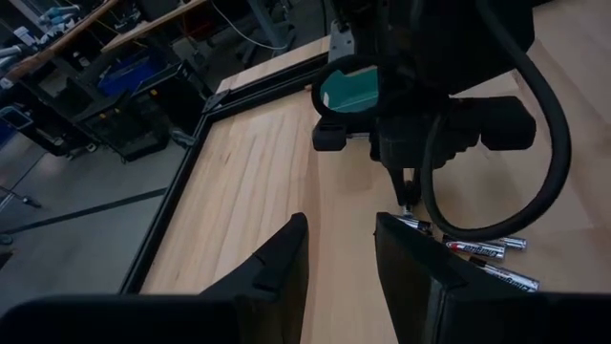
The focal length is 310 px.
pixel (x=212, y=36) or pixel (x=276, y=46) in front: pixel (x=276, y=46)
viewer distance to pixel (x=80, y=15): 3.21 m
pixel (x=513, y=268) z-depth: 0.25 m
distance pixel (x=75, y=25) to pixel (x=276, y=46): 2.02 m
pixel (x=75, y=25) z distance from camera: 2.95 m
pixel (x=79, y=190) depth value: 2.94 m
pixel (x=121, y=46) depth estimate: 2.95 m
